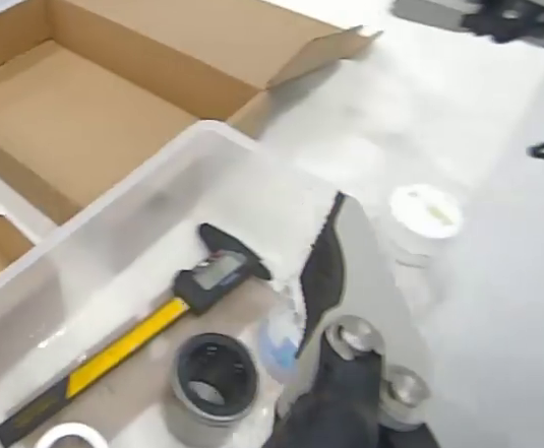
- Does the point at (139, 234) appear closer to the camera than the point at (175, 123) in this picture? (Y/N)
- Y
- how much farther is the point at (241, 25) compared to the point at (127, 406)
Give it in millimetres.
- roughly 281 millimetres
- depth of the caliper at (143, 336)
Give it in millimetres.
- roughly 350 millimetres
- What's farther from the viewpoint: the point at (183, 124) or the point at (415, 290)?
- the point at (183, 124)
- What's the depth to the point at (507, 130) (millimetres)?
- roughly 599 millimetres
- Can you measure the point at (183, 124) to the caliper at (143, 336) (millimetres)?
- roughly 250 millimetres
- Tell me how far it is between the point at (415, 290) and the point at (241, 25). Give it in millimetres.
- roughly 398 millimetres
